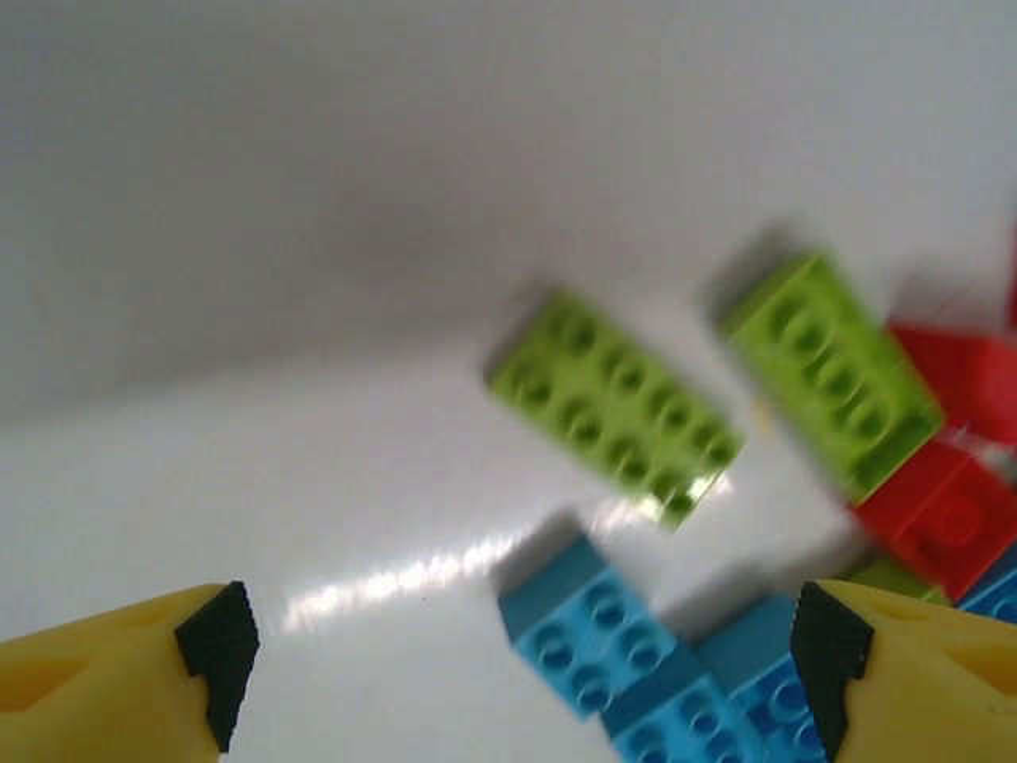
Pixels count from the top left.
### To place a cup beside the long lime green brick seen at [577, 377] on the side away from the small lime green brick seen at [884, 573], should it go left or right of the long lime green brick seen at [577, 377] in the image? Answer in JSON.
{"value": "left"}

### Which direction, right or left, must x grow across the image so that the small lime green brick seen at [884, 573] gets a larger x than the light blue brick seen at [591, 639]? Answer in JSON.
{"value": "right"}

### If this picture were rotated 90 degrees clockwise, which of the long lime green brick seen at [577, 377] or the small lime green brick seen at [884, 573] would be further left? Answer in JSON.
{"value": "the small lime green brick"}

